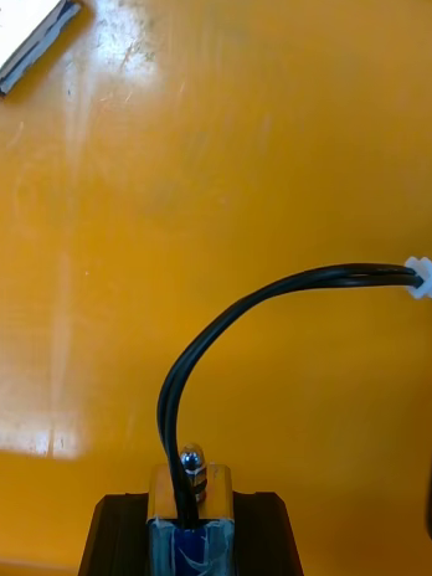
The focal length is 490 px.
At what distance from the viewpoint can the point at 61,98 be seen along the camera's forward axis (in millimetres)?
113

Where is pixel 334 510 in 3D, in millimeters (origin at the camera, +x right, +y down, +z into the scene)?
(40, 75, 166)

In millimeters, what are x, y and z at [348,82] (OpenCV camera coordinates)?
(31, -48, 115)

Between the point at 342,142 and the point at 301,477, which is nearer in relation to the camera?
the point at 342,142

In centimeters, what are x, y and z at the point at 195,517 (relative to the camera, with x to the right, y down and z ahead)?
(-0.4, 4.4, 9.3)

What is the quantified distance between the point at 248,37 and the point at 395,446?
0.126m

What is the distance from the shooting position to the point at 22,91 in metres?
0.112

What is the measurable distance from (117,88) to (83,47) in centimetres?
1.2

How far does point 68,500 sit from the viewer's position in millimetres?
160

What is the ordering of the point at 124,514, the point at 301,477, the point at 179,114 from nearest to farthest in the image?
the point at 124,514
the point at 179,114
the point at 301,477

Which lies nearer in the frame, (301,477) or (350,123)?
(350,123)

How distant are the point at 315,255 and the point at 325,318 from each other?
0.063 ft

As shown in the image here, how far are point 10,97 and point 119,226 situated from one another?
0.131 ft

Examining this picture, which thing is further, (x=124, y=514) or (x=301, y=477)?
(x=301, y=477)

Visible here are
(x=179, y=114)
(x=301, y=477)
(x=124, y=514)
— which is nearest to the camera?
(x=124, y=514)

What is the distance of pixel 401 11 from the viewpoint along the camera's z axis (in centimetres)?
11.0

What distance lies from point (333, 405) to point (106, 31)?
119 mm

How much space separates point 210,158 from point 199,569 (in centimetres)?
8.9

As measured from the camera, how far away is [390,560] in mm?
176

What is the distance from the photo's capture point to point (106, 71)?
111 millimetres

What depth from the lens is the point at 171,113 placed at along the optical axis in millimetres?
116

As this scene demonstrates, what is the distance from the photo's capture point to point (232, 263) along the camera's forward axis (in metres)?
0.131

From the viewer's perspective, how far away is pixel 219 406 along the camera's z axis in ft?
0.487
